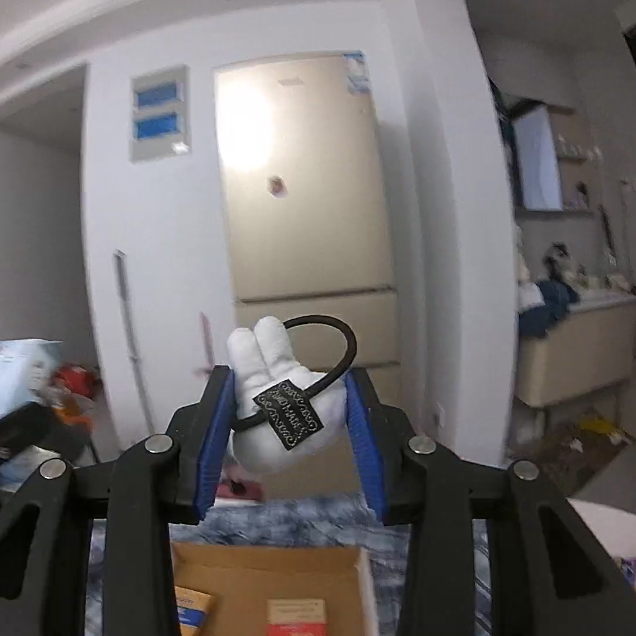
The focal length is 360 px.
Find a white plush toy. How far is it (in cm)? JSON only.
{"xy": [261, 353], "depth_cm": 12.7}
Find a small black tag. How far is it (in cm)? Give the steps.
Location: (294, 419)
Opposite edges: (270, 425), (309, 399)
Span in the image = √((309 − 270)² + (425 − 399)²) = 47 px
True span ≈ 1.5 cm
Depth = focal length × true span ÷ span in the image = 360 × 1.5 ÷ 47 = 11.5 cm
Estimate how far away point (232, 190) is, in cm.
112.3
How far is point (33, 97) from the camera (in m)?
1.912
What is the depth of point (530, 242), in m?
1.499
